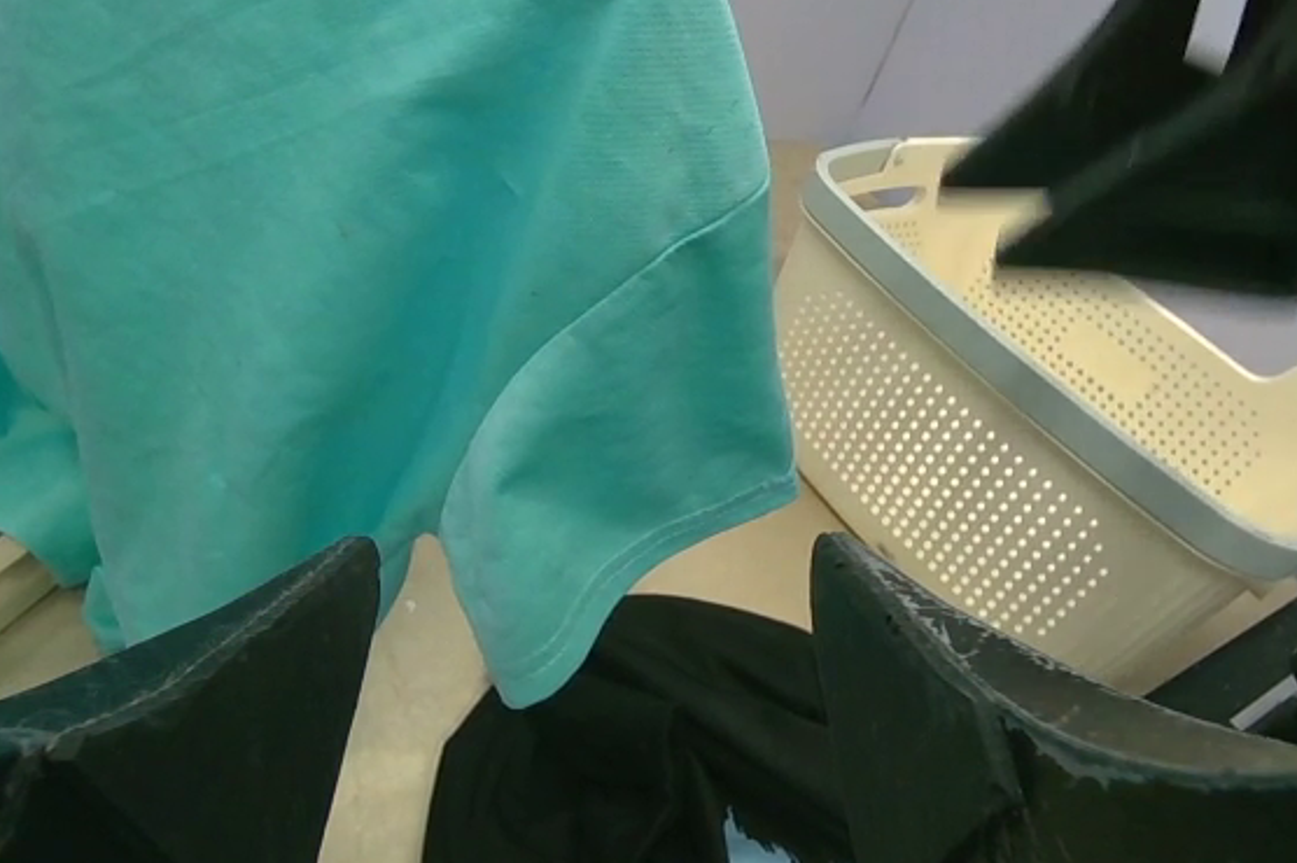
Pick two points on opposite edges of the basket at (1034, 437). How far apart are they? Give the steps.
Actual size ≈ 33.0 cm
Edges: (787, 264), (1286, 575)
Size in the image = √((1286 - 787)² + (575 - 264)²) = 588 px
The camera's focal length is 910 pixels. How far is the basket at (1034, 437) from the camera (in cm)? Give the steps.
Distance from the camera = focal length × actual size / size in the image = 910 × 33.0 / 588 = 51.1 cm
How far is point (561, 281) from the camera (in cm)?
23.2
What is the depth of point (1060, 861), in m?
0.063
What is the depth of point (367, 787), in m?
0.417
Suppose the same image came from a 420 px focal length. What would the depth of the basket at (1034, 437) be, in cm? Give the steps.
Distance from the camera = focal length × actual size / size in the image = 420 × 33.0 / 588 = 23.6 cm
